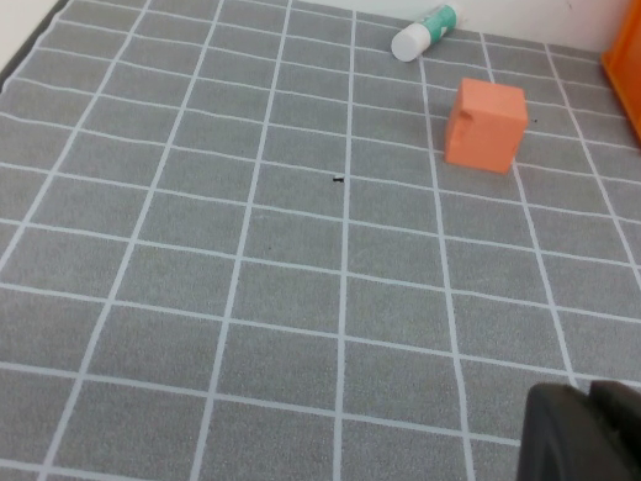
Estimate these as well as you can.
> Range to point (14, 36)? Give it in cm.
46 cm
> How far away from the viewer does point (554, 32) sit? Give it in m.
0.55 m
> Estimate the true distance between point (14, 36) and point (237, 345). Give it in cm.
28 cm
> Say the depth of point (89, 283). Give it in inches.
12 in
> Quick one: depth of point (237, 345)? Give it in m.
0.30 m
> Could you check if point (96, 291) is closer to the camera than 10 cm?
No
